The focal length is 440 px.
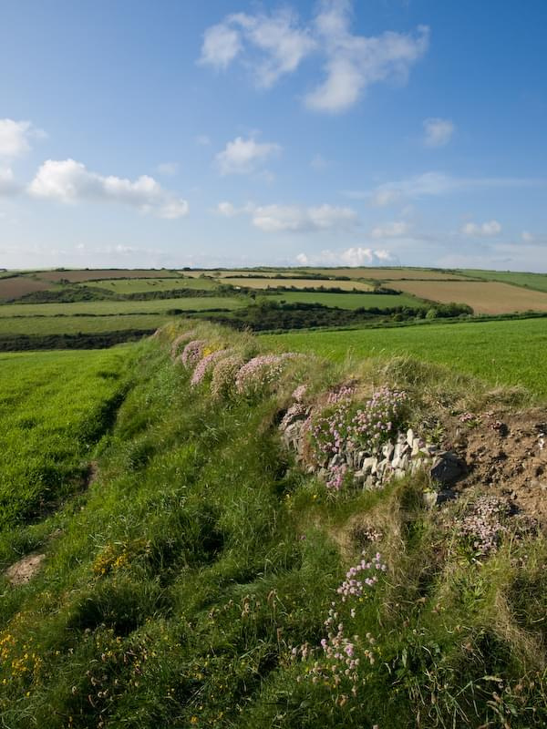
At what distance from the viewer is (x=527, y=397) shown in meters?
6.32

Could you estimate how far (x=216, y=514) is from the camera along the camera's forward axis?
7004 millimetres

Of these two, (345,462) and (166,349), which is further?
(166,349)

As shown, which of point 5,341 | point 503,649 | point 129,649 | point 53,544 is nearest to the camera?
point 503,649

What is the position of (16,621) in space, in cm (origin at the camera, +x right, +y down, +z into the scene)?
(-333, 334, 573)

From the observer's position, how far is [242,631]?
4707 millimetres

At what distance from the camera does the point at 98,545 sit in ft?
22.9

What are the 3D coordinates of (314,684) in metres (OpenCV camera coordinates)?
(0.35, 2.78, 3.83)

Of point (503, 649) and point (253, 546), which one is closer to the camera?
point (503, 649)

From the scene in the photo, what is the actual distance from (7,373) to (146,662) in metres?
26.8

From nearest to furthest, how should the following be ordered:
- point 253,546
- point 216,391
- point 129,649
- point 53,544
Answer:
point 129,649, point 253,546, point 53,544, point 216,391

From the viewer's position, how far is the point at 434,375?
7.73m

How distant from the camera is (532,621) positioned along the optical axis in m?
3.66

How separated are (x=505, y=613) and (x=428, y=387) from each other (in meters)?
3.69

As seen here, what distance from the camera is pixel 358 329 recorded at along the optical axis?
48812mm

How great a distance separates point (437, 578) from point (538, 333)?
92.7 ft

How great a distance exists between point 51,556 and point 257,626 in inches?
171

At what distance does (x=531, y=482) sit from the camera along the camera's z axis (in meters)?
4.82

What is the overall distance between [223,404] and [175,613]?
5.79 meters

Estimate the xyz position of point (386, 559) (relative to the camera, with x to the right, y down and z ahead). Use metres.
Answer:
(1.19, 2.06, 4.68)

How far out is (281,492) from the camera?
718 cm

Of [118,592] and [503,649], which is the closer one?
[503,649]

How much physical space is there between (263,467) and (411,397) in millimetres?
2804
